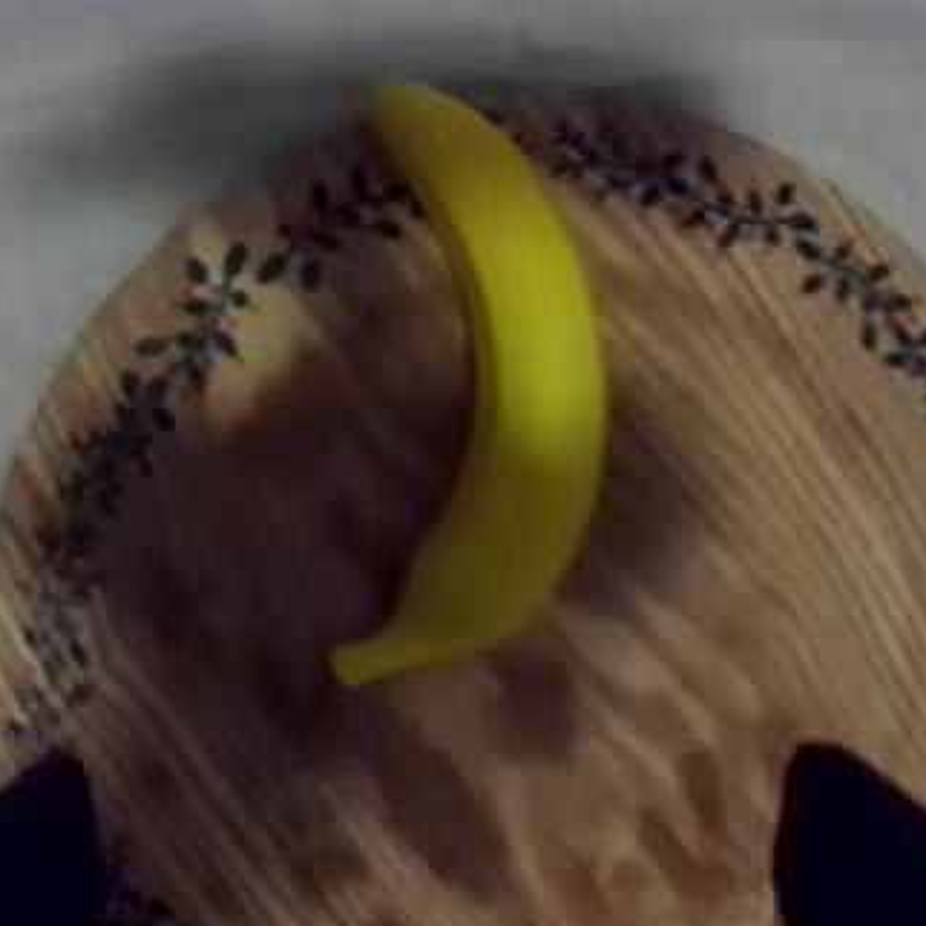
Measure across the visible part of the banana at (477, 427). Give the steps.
True size ~ 12.6 cm
Opposite edges: (461, 653), (498, 131)
Apparent size = sqrt((498 - 461)**2 + (653 - 131)**2) = 523 px
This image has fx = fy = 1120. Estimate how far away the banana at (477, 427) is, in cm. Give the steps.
Depth = focal length * true size / apparent size = 1120 * 12.6 / 523 = 27.0 cm
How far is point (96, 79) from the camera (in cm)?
26.5
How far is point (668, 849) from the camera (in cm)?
30.1
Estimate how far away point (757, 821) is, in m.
0.304
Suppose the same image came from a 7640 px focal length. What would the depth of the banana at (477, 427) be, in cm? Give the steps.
Depth = focal length * true size / apparent size = 7640 * 12.6 / 523 = 184.1 cm
